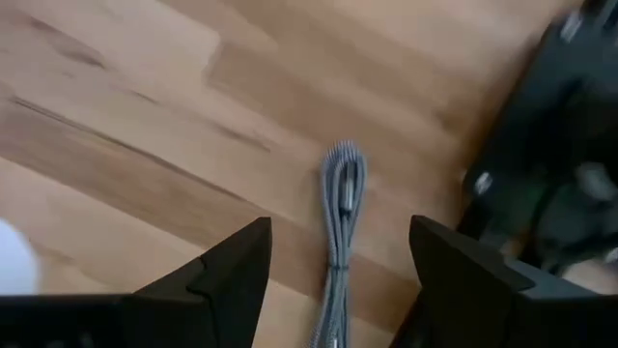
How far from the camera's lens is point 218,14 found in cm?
21.4

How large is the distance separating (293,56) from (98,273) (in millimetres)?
222

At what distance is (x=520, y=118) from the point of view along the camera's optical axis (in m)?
0.208

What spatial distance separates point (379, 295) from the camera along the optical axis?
0.826 ft

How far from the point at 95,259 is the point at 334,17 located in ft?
0.835

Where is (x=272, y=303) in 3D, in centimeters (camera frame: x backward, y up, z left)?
(-24.9, -10.4, 3.4)

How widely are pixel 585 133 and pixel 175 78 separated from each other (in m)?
0.256

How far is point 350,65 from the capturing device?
0.224 meters

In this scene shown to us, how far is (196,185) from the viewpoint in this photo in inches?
9.14

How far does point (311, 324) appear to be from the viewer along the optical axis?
0.254 meters

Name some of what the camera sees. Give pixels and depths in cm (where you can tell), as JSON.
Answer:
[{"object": "wooden table", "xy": [145, 115], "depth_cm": 22.3}, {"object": "grey braided cable", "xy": [340, 232]}]

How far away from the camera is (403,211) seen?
243mm

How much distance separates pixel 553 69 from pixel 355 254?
0.188 metres

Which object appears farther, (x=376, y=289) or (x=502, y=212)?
(x=376, y=289)

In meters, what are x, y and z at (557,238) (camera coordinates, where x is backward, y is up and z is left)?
(-0.212, -0.044, -0.167)

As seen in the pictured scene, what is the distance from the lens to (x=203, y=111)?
0.735ft
